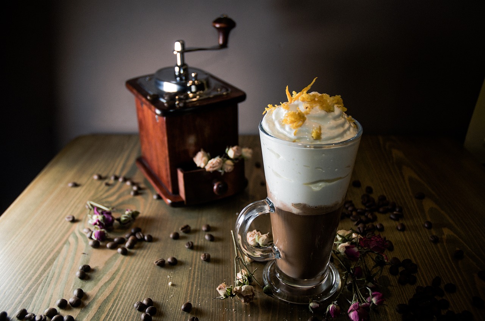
- required jaw opening for the manual coffee grinder: 105 mm.
- the layered coffee drink located at (302, 193) measured length: 176 mm.
- bigger one among the glass mug foot and the manual coffee grinder: The manual coffee grinder.
- width of the whipped cream topping in scene: 69 mm.
